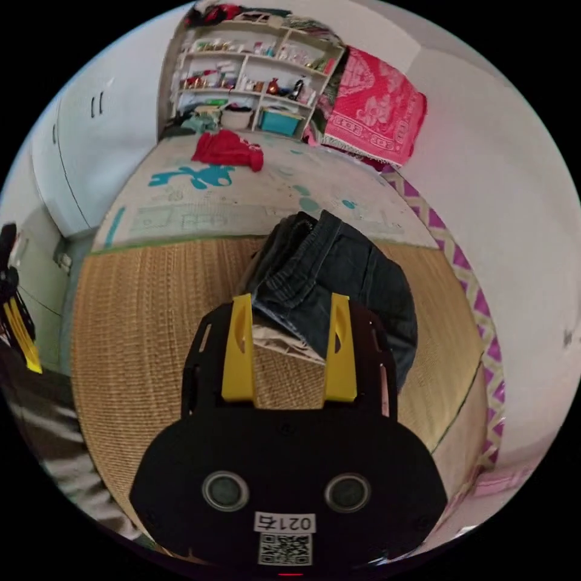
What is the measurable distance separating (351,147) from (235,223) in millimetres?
1431

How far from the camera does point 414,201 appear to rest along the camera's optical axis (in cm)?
121.4

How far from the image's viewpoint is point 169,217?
35.8 cm

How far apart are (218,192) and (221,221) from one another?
0.145 meters

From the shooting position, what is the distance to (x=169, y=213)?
1.189ft

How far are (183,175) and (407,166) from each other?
6.077 feet

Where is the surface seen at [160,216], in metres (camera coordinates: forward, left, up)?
(0.350, 0.358, 0.215)

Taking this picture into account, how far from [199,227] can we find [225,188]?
21.0 centimetres

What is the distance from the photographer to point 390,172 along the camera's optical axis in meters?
1.306

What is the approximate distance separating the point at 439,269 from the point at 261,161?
1359 mm

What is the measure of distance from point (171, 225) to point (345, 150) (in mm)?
1578

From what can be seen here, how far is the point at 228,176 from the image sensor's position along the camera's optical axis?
517mm

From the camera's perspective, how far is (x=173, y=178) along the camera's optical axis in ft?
1.396

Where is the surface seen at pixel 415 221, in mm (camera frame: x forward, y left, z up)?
(1152, -1043, 631)

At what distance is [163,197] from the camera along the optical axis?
379mm

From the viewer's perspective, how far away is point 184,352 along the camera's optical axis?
9.83 inches

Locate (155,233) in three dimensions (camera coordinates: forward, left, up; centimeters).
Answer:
(32.6, 34.0, 15.5)

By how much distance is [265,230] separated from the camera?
0.450 m
